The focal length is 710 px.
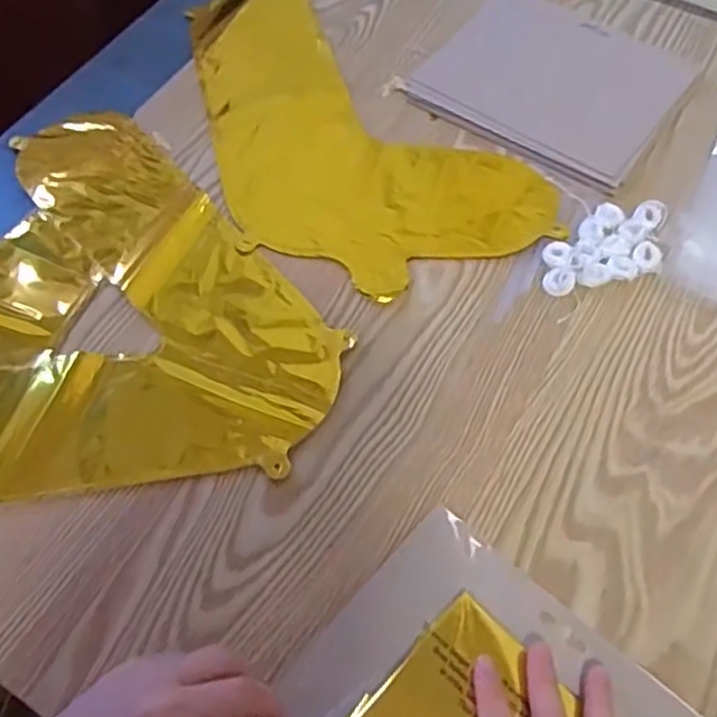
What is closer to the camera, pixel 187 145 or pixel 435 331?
pixel 435 331

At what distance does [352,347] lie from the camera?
0.50m

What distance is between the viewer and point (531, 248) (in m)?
0.56

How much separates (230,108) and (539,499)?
0.41 m

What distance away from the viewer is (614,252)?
1.833 feet

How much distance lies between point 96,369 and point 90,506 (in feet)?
0.33

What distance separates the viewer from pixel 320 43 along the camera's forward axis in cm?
68.0

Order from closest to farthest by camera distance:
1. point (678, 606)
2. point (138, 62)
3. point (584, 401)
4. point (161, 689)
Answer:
point (161, 689) → point (678, 606) → point (584, 401) → point (138, 62)

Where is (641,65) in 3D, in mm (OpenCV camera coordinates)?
(249, -262, 686)

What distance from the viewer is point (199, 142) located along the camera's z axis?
1.976 ft

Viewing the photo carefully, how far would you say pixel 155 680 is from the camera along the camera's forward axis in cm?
32.0

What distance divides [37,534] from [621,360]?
0.40 metres

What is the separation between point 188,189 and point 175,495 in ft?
0.85

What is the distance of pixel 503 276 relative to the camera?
547 millimetres

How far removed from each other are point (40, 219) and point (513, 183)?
37.9 centimetres

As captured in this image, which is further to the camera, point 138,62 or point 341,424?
point 138,62

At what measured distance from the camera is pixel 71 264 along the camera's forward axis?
0.53 m

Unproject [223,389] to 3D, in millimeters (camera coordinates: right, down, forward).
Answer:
(-92, 21, 474)

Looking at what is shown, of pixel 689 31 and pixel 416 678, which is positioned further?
pixel 689 31

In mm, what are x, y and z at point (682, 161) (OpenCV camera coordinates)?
(259, -159, 622)

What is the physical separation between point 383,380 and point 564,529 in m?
0.15

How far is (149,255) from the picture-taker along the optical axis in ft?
1.73

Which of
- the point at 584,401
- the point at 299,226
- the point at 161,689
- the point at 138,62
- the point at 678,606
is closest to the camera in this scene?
the point at 161,689
